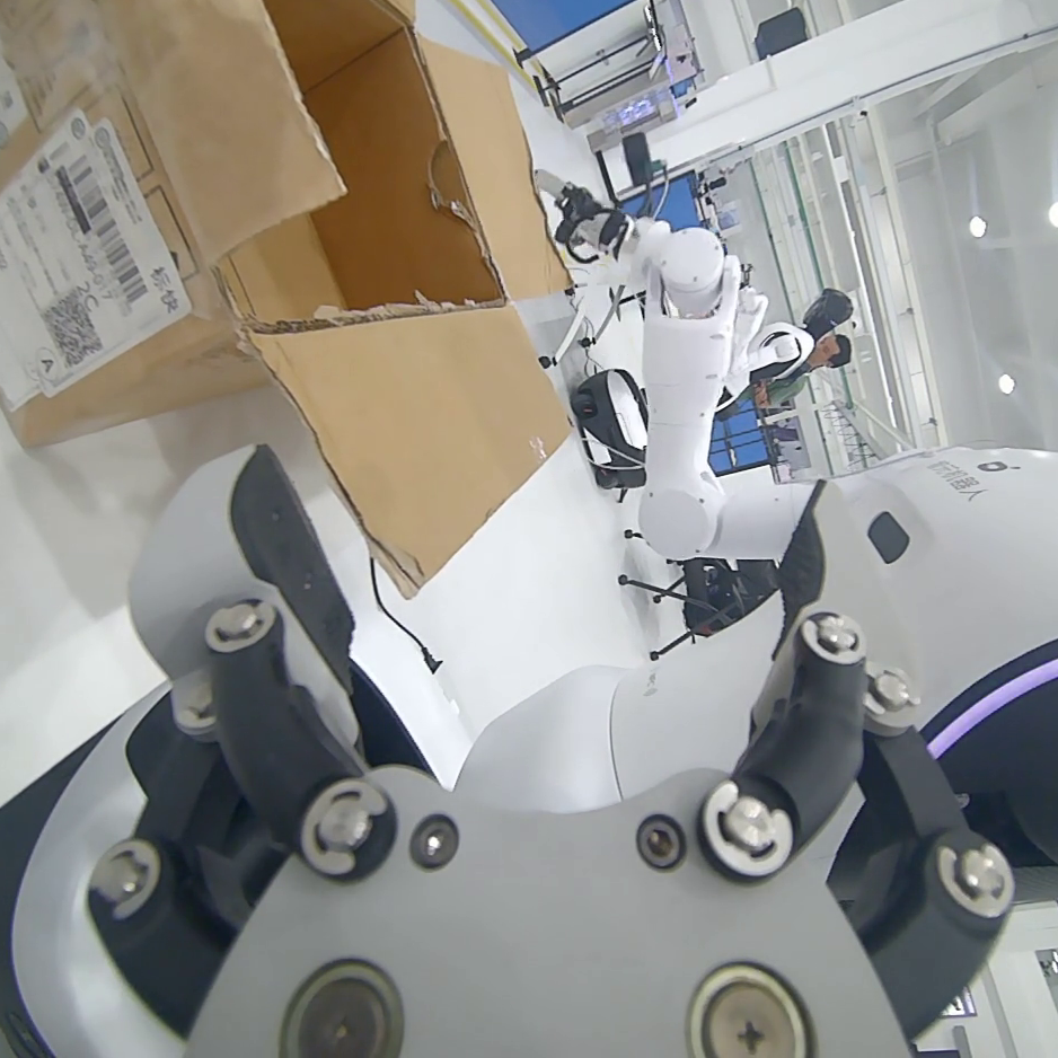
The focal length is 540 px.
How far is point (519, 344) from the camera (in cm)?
43.6
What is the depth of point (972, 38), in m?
3.725
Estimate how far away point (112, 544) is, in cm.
27.6
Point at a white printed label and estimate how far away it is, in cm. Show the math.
Pixel: (64, 274)
Endpoints: (16, 178), (106, 361)
Apparent span = √((106 - 16)² + (361 - 178)²) = 204 px
True span ≈ 7.0 cm
Depth = focal length · true span / apparent span = 540 · 7.0 / 204 = 18.5 cm
